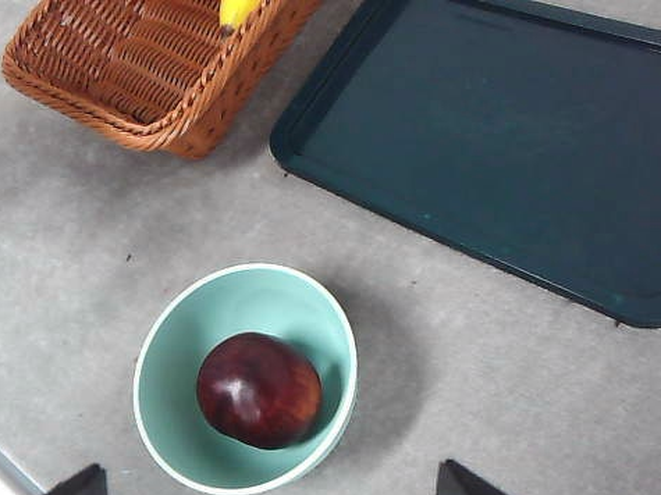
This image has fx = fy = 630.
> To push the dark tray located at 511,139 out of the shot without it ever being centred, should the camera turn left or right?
left
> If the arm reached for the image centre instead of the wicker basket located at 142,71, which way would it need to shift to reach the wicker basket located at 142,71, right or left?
left
